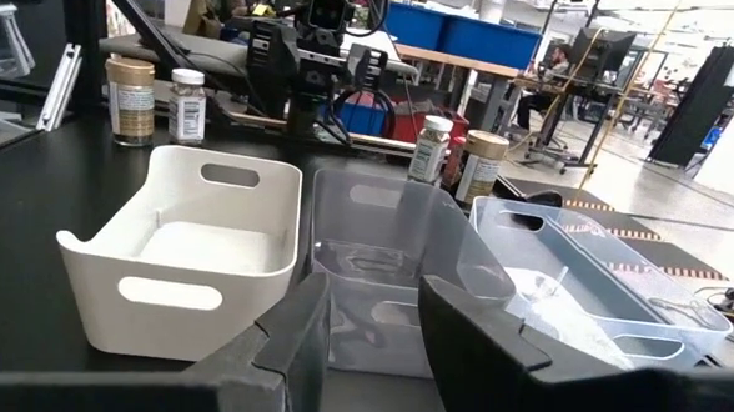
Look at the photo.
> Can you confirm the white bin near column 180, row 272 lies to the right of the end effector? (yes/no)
No
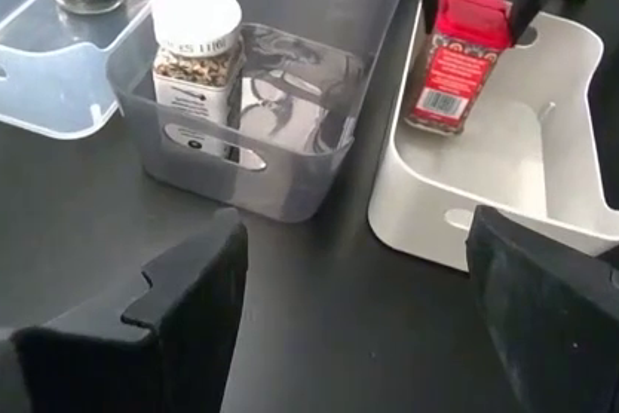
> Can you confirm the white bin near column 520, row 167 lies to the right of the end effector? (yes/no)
Yes
